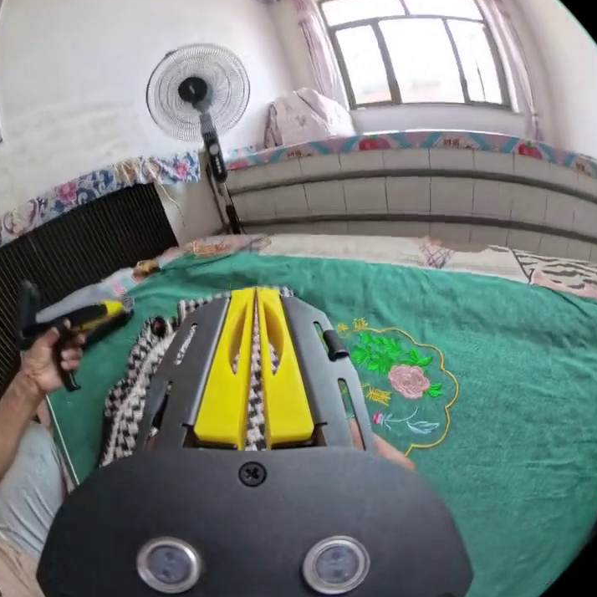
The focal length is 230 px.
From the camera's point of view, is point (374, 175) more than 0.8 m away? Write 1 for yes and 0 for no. 1
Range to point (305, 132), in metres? ~3.37 m
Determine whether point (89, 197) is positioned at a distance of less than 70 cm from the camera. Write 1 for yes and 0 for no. 0
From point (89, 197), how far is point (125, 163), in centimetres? ~49 cm
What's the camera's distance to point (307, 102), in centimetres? ~334 cm
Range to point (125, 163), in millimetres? ~1559 mm
